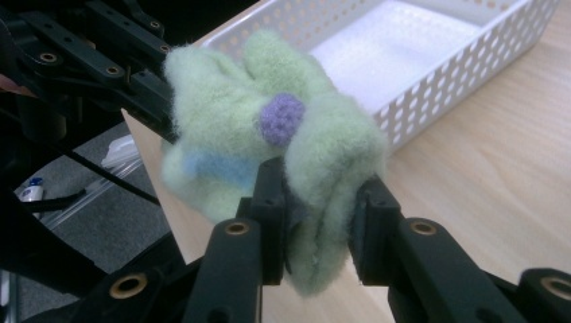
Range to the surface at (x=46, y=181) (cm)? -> The surface at (x=46, y=181) sits about 140.7 cm away.
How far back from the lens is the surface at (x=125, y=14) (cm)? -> Around 16.6 cm.
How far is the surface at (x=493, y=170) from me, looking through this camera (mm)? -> I'd estimate 230 mm.
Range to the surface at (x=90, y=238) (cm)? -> 112.5 cm from the camera.
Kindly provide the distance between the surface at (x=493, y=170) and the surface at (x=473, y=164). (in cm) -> Best guess: 1.4 cm.
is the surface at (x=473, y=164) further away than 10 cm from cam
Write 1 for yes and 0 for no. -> 1
